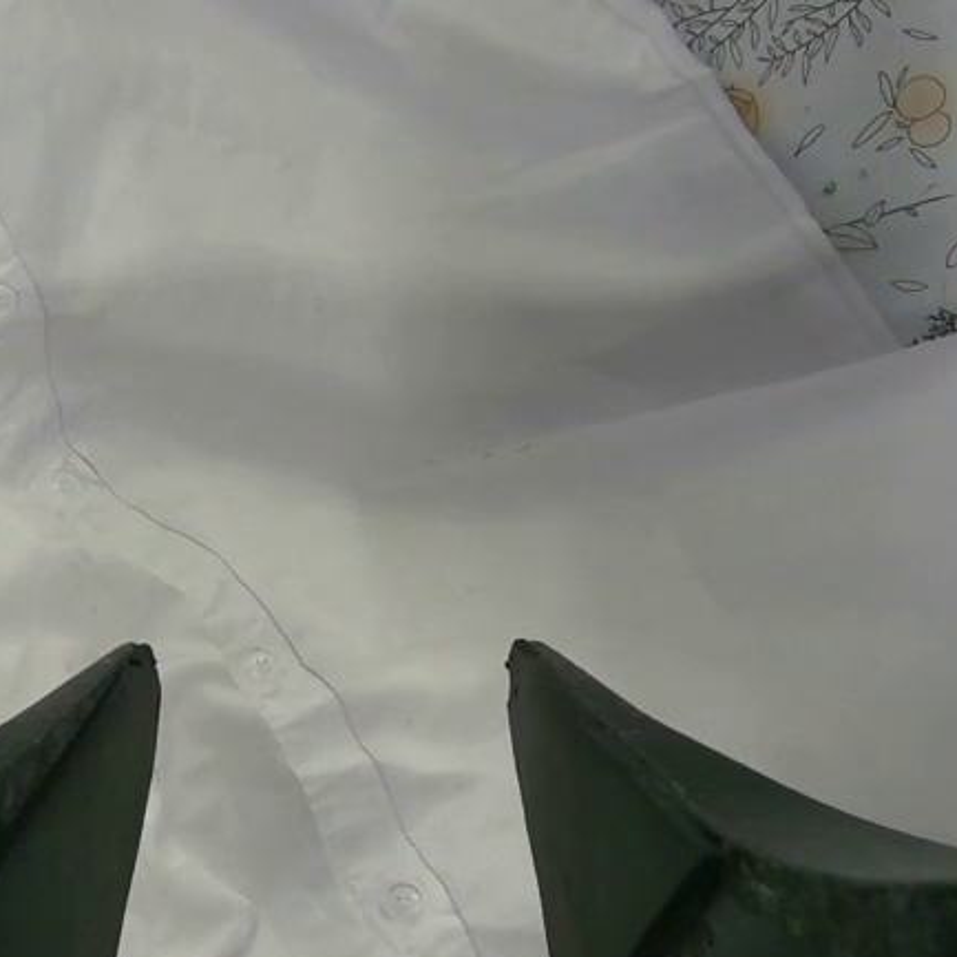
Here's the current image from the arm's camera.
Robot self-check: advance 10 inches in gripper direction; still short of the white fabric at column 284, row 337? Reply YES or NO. NO
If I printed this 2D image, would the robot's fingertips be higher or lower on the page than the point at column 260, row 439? lower
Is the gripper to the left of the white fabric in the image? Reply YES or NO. NO
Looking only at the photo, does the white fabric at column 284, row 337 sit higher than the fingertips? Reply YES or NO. YES
